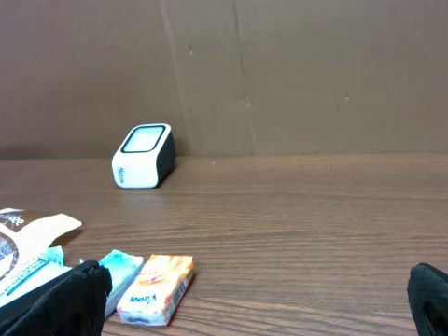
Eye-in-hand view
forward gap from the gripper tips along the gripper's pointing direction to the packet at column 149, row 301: 137 mm.
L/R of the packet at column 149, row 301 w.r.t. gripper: Left.
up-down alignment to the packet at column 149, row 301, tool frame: Down: 167 mm.
